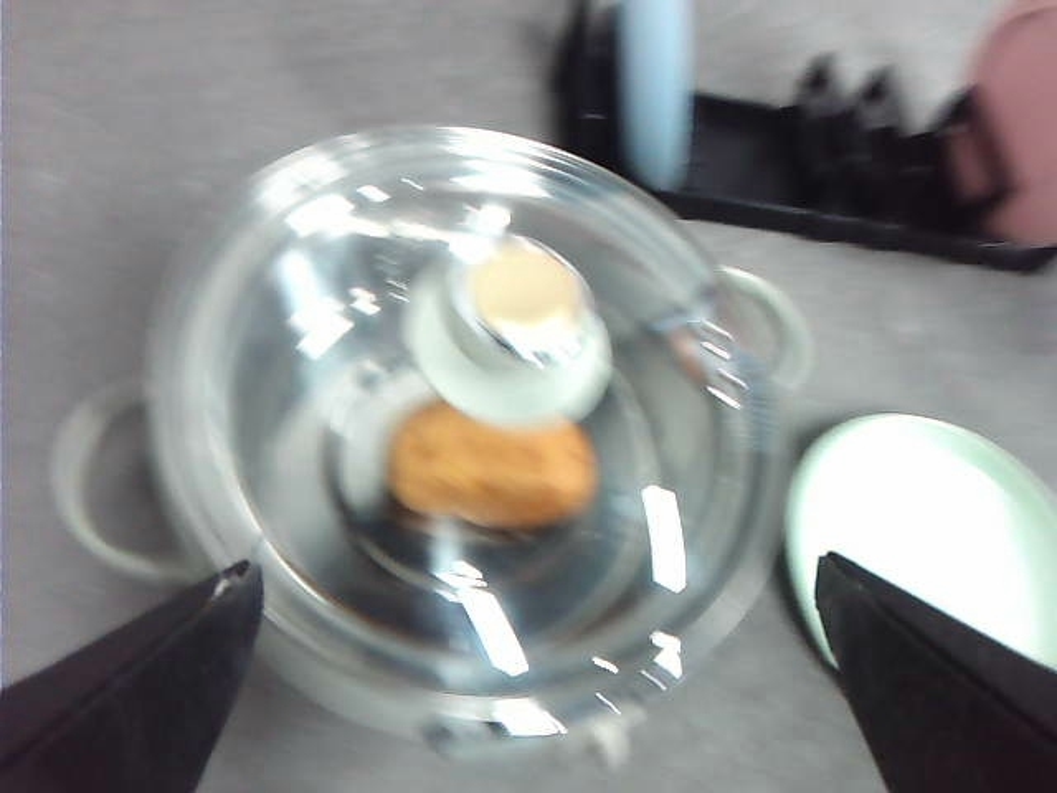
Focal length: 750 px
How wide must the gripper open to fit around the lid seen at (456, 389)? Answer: 25.1 centimetres
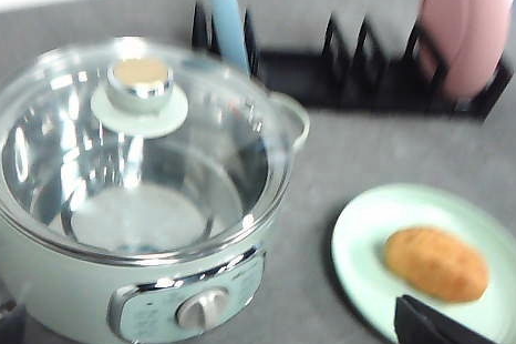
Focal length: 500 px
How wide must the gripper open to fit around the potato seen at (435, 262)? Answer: 6.0 centimetres
